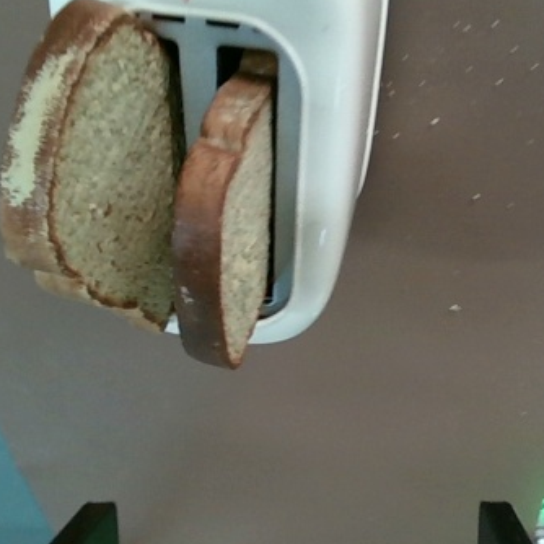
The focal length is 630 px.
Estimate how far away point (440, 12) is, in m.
0.385
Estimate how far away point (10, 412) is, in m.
0.652
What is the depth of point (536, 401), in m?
0.558
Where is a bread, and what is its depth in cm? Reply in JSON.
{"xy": [93, 153], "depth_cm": 22.1}
